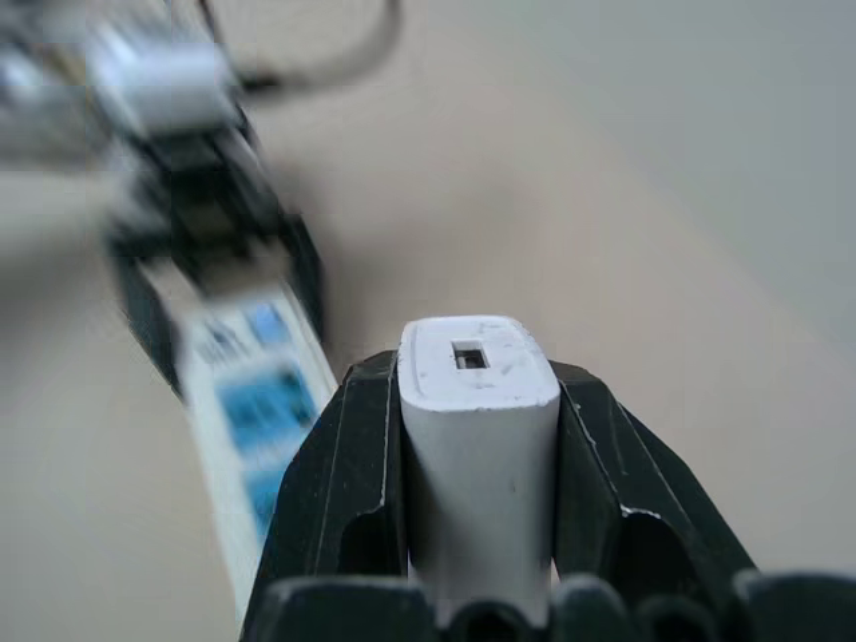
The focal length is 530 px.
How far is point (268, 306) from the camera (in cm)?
25.2
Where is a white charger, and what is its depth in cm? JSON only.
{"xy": [478, 428], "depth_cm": 6.9}
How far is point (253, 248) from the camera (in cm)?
26.3
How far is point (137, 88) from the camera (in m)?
0.191
